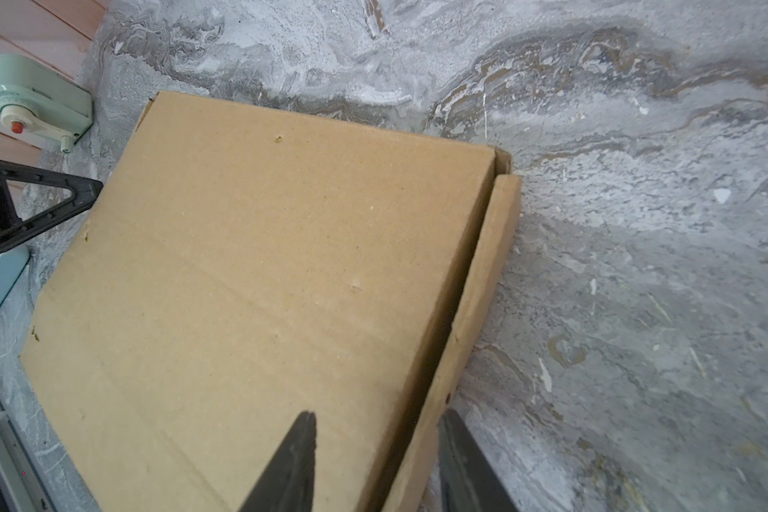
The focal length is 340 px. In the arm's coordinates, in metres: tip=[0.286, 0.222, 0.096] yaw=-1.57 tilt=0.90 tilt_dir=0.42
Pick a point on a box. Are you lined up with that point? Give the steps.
Box: pixel (274, 279)
Where the gripper would land if it went straight down: (413, 413)
Error right in the picture ~ -0.065 m
Error up in the picture ~ 0.051 m
Picture right, in the arm's axes = (cos(yaw), sin(yaw)) = (cos(-1.57), sin(-1.57)) = (0.001, -1.000)
Picture up, in the arm's axes = (-sin(yaw), cos(yaw)) = (1.000, 0.001)
Move = error right * picture right + error up * picture up = -0.065 * (0.001, -1.000) + 0.051 * (1.000, 0.001) = (0.051, 0.065) m
Target = tip + move = (0.286, 0.222) + (0.051, 0.065) = (0.337, 0.287) m
Distance to move = sqrt(0.051**2 + 0.065**2) = 0.083 m
Lined up (within 0.02 m)? 0.083 >= 0.02, so no
